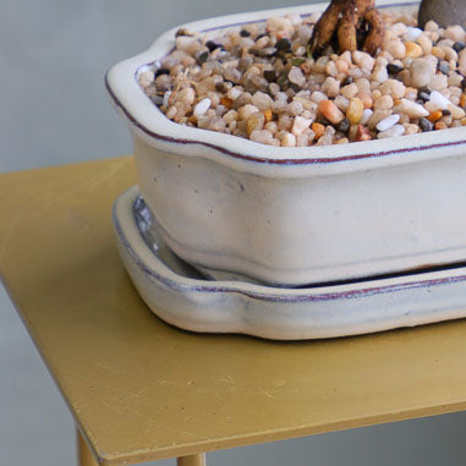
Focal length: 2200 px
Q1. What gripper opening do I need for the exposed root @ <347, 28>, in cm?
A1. 2.9

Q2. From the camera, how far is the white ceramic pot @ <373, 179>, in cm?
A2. 82.9

